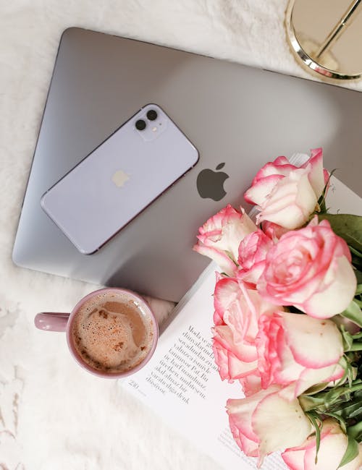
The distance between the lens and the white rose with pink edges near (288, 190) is 512 mm.
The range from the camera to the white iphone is 749 mm.
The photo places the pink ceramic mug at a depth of 713 mm.
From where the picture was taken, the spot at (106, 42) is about 754 mm away.
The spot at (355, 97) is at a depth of 756 mm.
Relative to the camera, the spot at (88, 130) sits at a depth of 753 mm.
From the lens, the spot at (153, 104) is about 752 mm away.
